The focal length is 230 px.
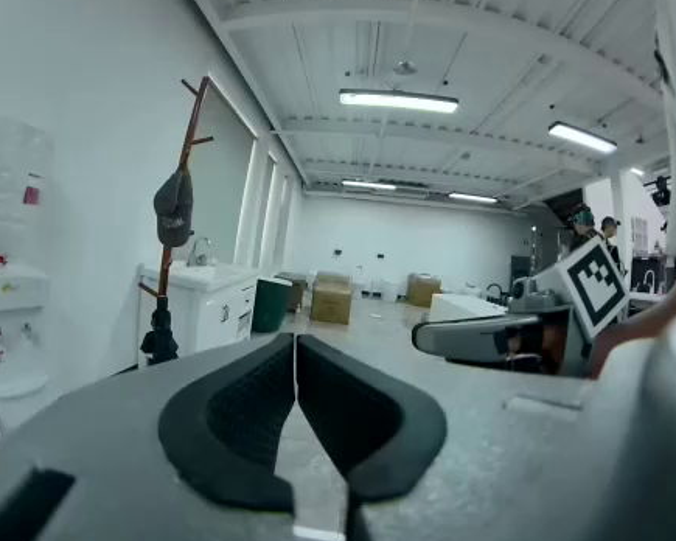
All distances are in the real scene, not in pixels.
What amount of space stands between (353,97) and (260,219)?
7.984 ft

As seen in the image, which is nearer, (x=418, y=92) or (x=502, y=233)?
(x=418, y=92)

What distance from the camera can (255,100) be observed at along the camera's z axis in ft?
7.871

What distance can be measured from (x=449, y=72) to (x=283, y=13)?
1.783m

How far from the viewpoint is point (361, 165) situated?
4.742m

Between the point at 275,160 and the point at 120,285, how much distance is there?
3.407 metres

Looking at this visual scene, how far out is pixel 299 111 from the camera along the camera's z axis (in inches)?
110.71

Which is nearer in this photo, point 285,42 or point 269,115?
point 285,42

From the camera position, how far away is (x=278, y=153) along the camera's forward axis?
3.784m

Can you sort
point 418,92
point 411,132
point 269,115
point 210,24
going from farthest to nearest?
point 411,132 > point 269,115 > point 418,92 > point 210,24

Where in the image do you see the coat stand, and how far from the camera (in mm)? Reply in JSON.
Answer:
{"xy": [196, 120], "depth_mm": 697}

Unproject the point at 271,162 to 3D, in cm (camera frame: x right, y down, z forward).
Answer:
(-112.7, -185.4, 362.6)

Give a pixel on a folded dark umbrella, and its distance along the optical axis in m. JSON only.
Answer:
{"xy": [159, 336], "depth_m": 0.712}

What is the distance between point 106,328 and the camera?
3.211 ft

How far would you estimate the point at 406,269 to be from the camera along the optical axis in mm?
5783

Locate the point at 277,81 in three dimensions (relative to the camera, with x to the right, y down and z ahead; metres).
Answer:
(-0.652, -2.218, 2.134)

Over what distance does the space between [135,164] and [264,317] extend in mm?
2067

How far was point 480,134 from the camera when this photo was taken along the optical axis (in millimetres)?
3008

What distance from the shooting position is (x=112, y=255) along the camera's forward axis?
95.1cm
